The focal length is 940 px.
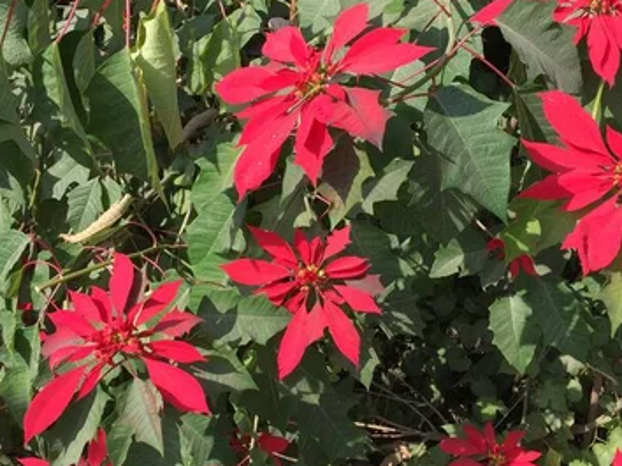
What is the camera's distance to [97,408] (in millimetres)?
1154

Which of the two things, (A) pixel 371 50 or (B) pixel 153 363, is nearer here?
(A) pixel 371 50

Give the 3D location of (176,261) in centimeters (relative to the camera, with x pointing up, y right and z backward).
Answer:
(-4, -19, -136)

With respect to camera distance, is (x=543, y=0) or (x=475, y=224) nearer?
(x=543, y=0)

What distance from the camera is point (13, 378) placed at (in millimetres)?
1279

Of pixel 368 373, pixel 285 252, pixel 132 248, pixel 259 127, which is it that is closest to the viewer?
pixel 259 127

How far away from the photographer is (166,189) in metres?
1.36

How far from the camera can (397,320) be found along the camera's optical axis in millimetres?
1336

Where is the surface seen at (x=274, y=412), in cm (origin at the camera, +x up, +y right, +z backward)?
(-24, -5, -129)

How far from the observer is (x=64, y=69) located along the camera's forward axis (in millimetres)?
989

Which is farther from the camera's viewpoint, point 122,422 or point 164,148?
point 164,148

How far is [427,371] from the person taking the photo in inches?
75.4

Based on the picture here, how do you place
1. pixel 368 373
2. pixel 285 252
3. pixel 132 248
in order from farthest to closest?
pixel 132 248
pixel 368 373
pixel 285 252

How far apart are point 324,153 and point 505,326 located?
647 millimetres

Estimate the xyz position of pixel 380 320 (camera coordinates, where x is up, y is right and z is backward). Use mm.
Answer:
(-123, 98, -1341)

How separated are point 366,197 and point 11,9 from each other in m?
0.40

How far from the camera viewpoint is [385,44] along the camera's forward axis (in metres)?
0.80

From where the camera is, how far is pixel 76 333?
1.04 meters

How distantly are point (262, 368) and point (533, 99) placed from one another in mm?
466

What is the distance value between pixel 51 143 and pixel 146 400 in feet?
1.28

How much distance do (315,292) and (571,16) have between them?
0.38 metres

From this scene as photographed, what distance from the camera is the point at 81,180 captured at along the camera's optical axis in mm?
1247

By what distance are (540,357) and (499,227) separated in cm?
36
